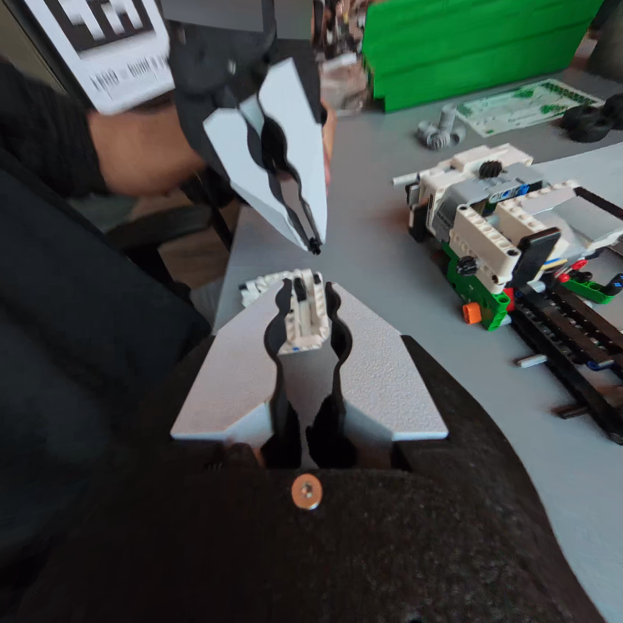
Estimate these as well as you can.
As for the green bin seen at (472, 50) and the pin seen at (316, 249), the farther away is the green bin.
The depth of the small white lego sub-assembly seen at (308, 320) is 0.21 metres.
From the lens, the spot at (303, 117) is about 0.15 metres away.
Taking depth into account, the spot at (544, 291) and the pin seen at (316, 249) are 0.16 metres apart.
